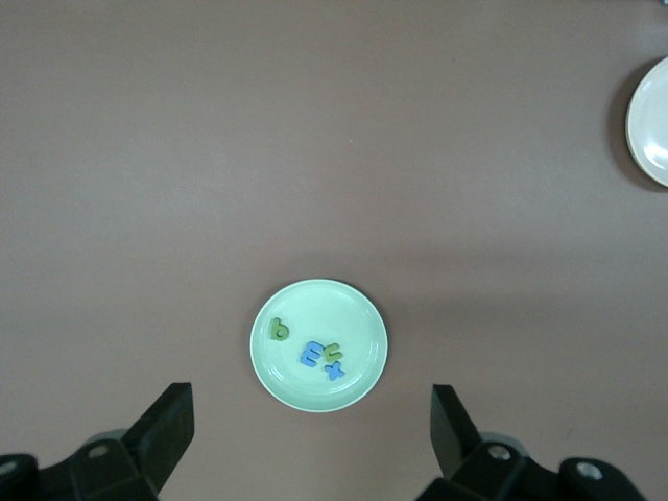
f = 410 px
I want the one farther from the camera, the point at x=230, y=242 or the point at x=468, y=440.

The point at x=230, y=242

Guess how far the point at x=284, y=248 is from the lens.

601 mm

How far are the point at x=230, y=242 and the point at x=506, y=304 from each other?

428 mm

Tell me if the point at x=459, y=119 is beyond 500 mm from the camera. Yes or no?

Yes

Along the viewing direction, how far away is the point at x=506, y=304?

617 mm

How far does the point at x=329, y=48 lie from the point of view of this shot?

577 mm

